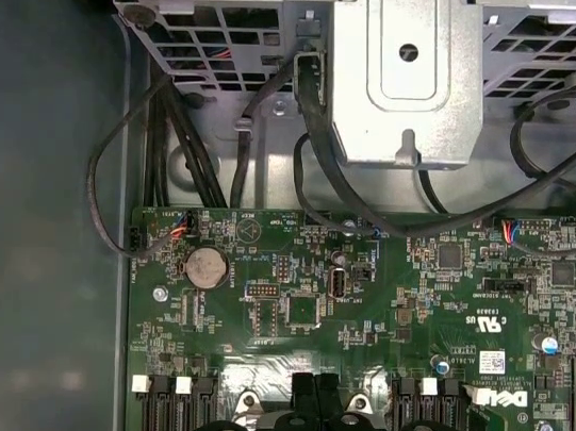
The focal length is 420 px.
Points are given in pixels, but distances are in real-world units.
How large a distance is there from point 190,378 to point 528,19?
0.20 metres

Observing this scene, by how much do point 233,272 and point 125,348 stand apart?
0.07 meters

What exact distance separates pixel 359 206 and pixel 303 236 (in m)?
0.06

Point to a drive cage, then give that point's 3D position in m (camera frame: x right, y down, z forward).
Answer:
[406,64], at (0.038, -0.048, 0.135)

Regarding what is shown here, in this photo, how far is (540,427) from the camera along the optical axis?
0.20 metres

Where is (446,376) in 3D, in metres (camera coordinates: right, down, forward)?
(0.078, 0.079, 0.205)

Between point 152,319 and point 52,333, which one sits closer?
point 52,333

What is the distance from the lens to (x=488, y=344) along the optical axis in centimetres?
20.9

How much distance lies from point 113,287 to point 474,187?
19.3cm

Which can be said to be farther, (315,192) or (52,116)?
(315,192)

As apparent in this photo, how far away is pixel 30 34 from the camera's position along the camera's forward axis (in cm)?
13.7

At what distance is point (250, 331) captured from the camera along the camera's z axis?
0.21 m

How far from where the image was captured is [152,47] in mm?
176

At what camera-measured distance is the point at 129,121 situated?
195mm

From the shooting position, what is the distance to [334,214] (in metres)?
0.21

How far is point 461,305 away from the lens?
211 millimetres

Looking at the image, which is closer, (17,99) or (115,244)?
(17,99)

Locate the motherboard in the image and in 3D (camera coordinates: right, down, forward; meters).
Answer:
(305, 298), at (0.009, 0.042, 0.212)

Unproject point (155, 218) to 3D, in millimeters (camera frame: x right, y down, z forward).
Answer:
(-67, 2, 216)
